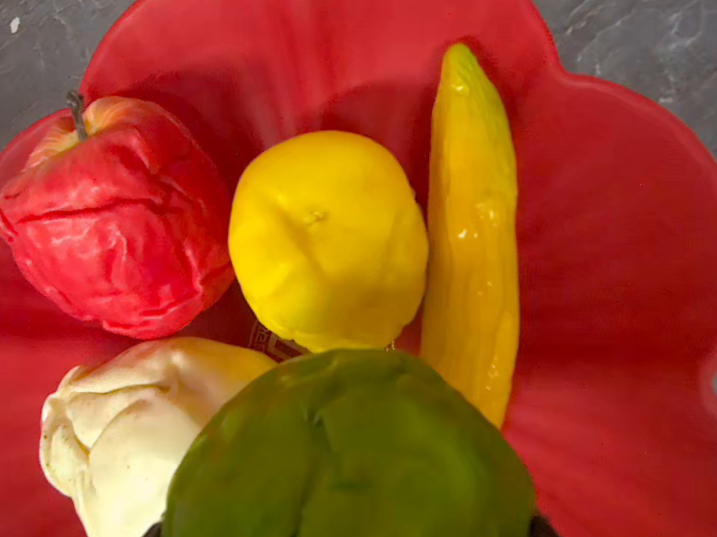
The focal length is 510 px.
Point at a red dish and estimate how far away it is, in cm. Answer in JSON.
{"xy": [640, 294], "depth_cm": 14.9}
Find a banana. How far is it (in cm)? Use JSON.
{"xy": [473, 232], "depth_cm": 15.6}
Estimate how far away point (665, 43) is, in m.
0.188
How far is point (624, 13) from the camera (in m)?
0.193
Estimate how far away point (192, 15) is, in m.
0.178
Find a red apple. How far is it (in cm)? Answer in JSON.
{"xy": [114, 218], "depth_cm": 14.1}
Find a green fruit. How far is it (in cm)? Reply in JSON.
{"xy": [352, 444], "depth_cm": 8.0}
